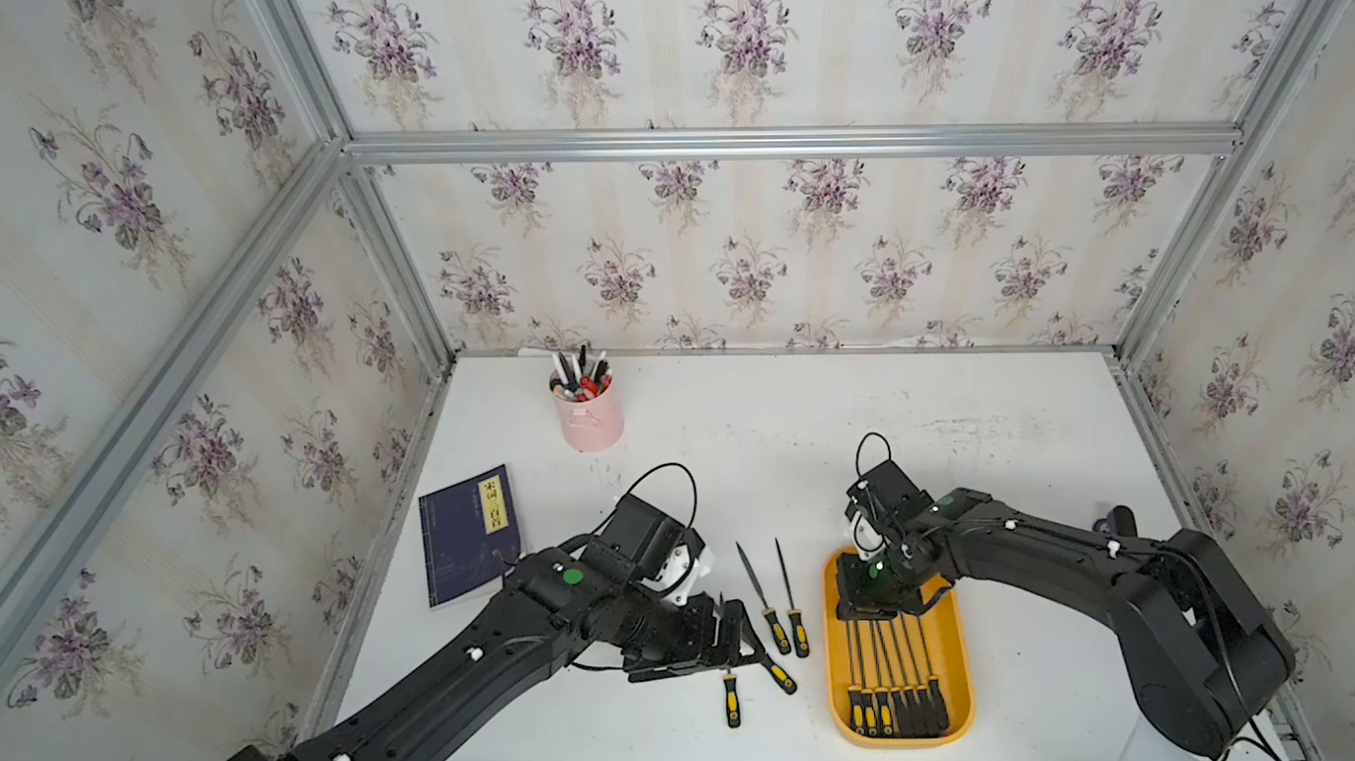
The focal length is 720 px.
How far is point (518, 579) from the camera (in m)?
0.558
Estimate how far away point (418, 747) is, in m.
0.448
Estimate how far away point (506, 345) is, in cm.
125.0
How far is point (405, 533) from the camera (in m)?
1.011
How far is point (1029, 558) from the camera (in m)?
0.584
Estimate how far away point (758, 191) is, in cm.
105.0
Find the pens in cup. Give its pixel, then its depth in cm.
(577, 379), 106.8 cm
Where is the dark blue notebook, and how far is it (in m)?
(469, 524), 1.003 m
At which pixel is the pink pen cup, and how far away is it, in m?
(595, 423), 1.035 m
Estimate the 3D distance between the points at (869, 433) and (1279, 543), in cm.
59.6
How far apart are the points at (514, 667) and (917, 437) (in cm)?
75.9
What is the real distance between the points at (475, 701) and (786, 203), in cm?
80.5
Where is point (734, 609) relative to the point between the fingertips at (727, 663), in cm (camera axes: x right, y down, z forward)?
1.0, -7.5, -6.6
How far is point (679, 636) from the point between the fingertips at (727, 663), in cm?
10.5
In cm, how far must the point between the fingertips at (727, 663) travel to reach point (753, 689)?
12.5
